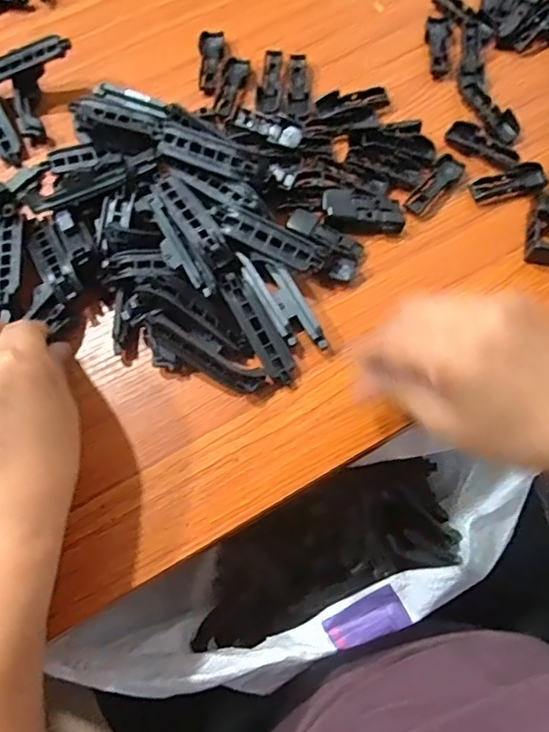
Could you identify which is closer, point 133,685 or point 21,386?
point 21,386

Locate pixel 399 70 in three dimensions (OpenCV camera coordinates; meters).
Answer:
(0.090, -0.212, 0.406)

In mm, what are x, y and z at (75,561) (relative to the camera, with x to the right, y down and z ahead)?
(-109, 107, 303)

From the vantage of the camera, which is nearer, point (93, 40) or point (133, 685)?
point (133, 685)

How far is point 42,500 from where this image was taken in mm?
255

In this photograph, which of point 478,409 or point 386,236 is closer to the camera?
point 478,409

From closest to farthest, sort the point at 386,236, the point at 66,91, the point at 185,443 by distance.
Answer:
the point at 185,443 < the point at 386,236 < the point at 66,91

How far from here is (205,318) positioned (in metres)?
0.328

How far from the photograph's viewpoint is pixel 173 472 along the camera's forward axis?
31.9 cm

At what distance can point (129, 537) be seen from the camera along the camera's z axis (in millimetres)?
319

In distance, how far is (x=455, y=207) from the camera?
371 mm

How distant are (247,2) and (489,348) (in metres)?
0.350

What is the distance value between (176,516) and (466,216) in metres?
0.263

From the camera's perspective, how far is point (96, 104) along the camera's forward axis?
1.250 ft

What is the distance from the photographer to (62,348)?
1.059 ft

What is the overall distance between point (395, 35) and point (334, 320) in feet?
0.761

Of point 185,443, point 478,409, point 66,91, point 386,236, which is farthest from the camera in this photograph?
point 66,91

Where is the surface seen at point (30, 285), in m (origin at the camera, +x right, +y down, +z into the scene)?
(-0.151, -0.050, 0.345)

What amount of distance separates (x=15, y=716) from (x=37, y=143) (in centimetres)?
34.8

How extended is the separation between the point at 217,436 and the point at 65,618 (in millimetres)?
125

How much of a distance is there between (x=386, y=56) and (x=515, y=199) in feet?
0.473

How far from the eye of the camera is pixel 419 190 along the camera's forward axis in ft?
1.218

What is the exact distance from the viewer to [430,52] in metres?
0.408
